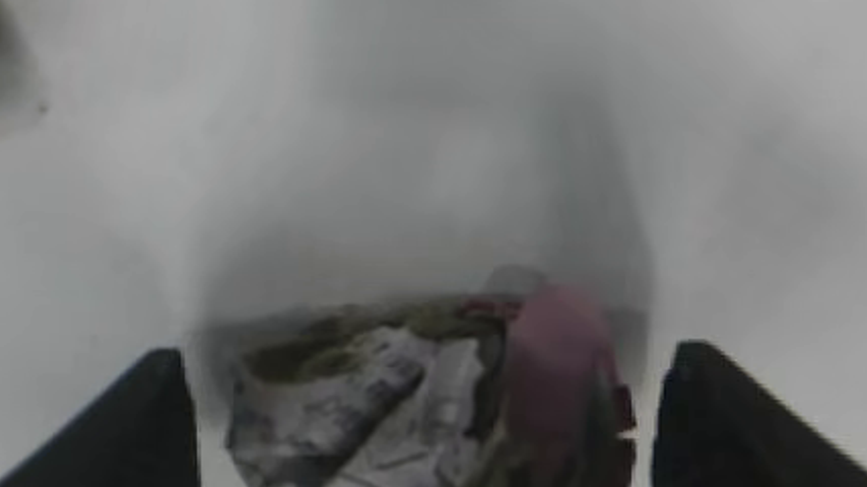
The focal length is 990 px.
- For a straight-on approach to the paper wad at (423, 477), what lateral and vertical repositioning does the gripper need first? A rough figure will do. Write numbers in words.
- Right zero centimetres / down one centimetre.
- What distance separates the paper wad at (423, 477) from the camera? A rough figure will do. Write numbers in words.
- Twelve centimetres.
